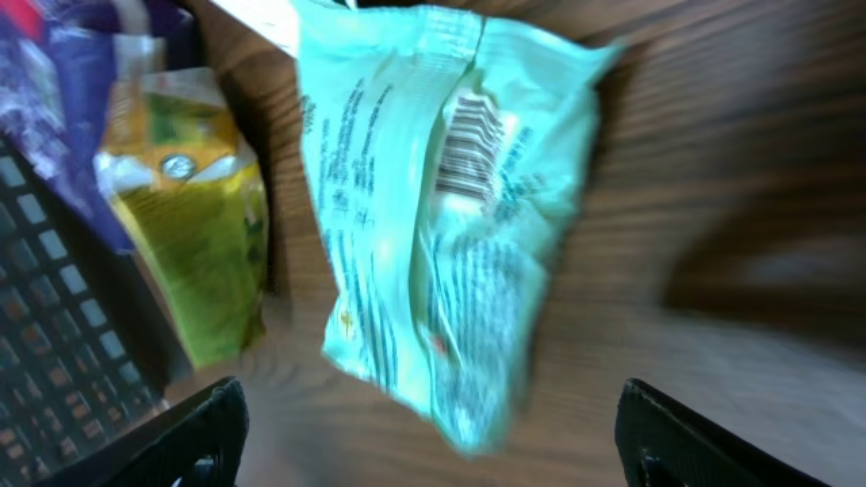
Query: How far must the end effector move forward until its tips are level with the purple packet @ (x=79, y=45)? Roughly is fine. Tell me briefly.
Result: Roughly 4 inches ahead of the tips.
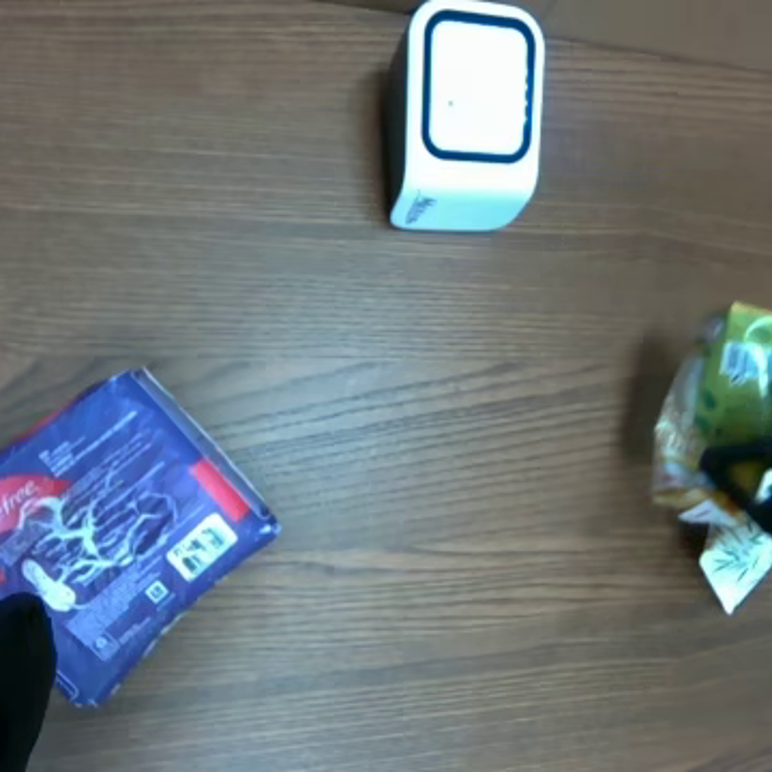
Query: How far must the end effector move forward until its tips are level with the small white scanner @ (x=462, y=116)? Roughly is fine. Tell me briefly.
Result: Roughly 15 inches ahead of the tips.
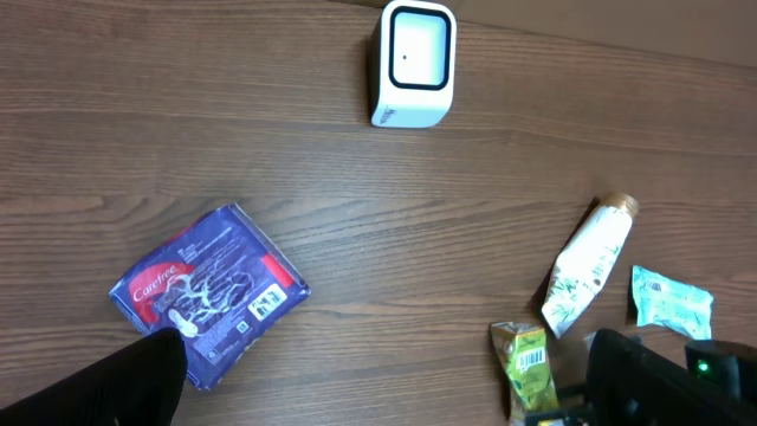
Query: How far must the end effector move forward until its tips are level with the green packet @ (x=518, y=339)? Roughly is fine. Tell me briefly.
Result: Roughly 10 inches ahead of the tips.
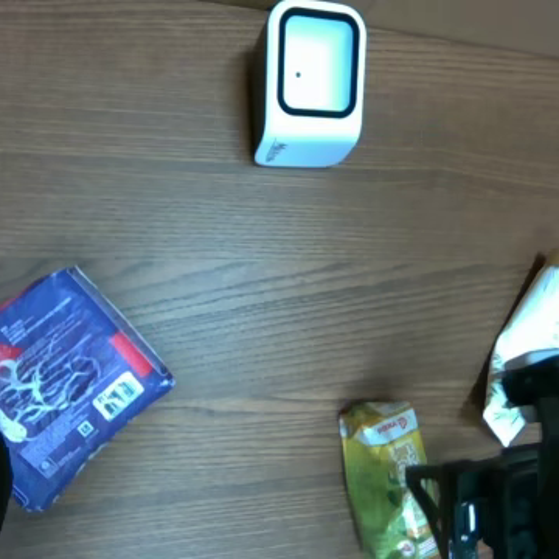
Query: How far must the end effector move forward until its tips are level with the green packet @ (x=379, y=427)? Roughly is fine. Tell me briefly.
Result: Roughly 10 inches ahead of the tips.
